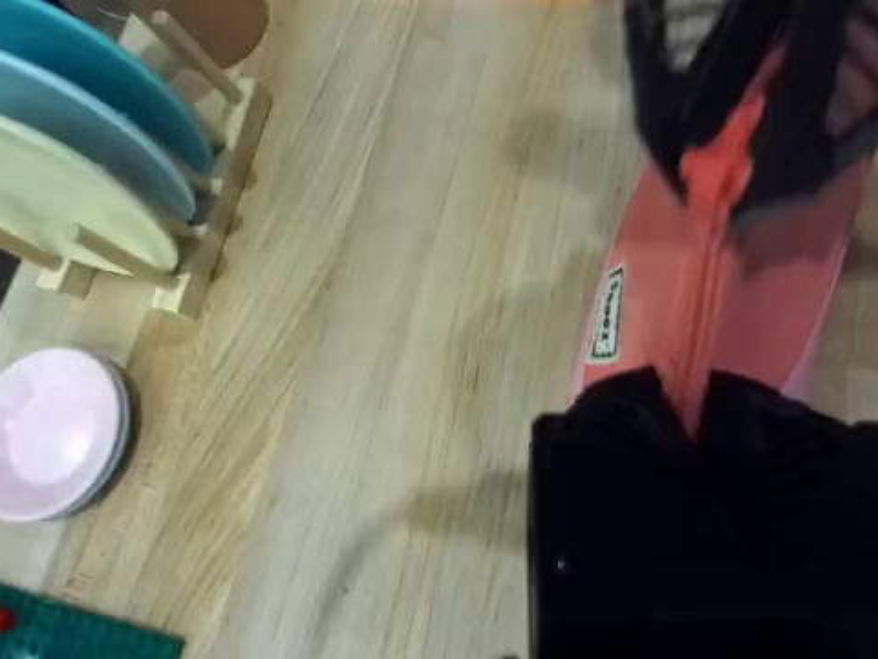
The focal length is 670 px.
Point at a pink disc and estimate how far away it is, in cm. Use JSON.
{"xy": [42, 429], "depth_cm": 31.1}
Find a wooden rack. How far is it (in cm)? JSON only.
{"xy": [235, 101], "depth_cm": 33.5}
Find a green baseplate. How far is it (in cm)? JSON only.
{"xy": [59, 632], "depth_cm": 28.7}
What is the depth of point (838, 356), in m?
0.27
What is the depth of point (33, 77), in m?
0.23
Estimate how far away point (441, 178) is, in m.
0.32
